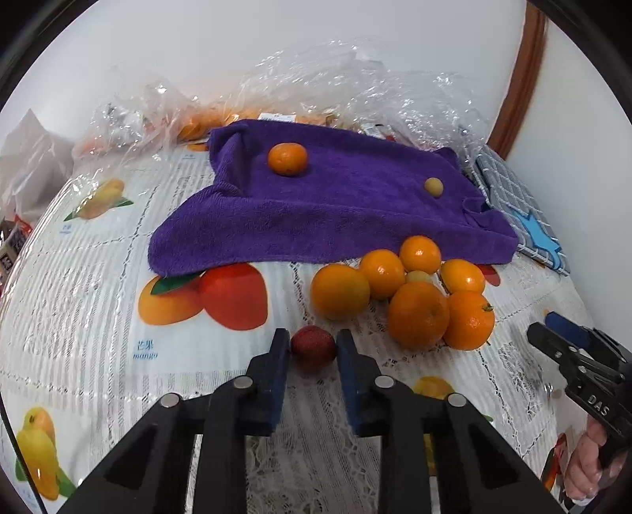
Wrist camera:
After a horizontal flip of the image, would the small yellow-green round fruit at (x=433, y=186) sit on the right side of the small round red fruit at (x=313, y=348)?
No.
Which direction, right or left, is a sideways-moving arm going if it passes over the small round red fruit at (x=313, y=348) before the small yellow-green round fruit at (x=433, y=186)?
Right.
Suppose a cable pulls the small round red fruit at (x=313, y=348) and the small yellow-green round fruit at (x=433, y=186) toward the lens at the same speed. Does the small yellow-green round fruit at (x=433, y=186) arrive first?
No.
